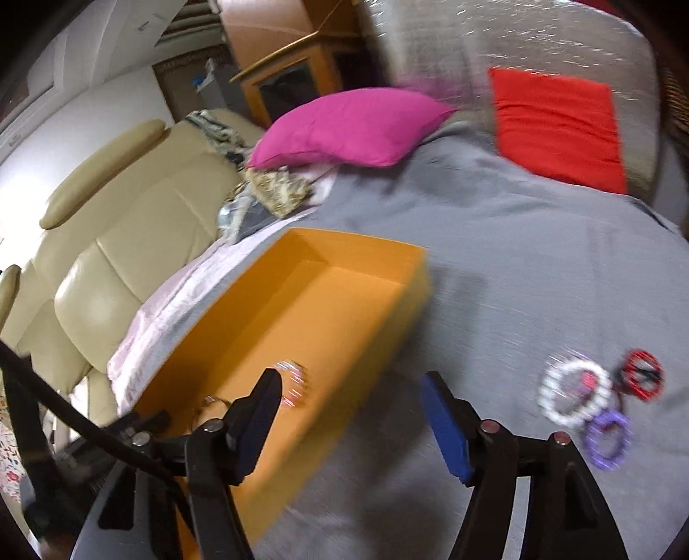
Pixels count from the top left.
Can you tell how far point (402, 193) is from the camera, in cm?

It's 46.3 centimeters away.

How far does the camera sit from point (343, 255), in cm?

Its depth is about 33.4 centimeters.

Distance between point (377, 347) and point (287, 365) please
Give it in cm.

10.6 centimeters or so.

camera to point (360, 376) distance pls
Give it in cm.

20.4 centimeters.

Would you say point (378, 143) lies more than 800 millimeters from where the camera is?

no

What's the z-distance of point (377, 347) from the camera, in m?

Close to 0.213 meters.

